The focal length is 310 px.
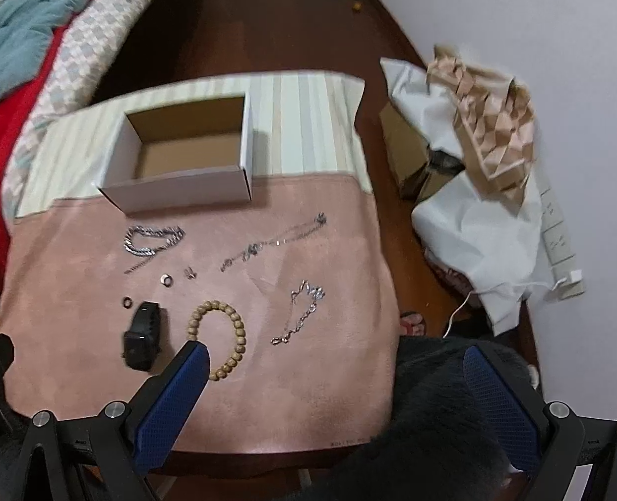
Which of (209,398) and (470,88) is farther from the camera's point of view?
(470,88)

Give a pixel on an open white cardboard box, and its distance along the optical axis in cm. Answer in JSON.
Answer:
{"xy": [180, 190], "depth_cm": 32.8}

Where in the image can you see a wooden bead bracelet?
[219,338]

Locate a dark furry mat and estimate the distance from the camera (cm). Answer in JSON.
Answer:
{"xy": [438, 465], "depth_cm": 20.2}

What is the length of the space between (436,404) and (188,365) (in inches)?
9.92

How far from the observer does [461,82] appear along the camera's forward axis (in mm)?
724

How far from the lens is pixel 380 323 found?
1.101 feet

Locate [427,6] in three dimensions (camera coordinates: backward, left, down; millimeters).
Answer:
(-878, -455, -1007)

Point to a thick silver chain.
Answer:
(153, 239)

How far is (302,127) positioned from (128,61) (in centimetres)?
137.3

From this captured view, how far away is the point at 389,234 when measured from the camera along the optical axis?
2.788ft

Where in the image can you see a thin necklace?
[274,244]

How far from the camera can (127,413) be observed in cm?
6.5

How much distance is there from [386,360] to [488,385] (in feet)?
0.834

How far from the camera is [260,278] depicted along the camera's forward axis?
0.341 m

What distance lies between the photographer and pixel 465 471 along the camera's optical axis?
18.7 centimetres

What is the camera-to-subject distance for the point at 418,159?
28.72 inches

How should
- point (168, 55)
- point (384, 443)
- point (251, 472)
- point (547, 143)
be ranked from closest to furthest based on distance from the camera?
point (384, 443) < point (251, 472) < point (547, 143) < point (168, 55)

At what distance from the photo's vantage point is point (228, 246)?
35.2 centimetres

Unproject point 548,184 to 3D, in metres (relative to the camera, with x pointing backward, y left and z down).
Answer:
(-0.578, -0.595, -0.173)

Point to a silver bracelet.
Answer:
[301, 311]

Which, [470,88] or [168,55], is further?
[168,55]

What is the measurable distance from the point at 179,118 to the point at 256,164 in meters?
0.131
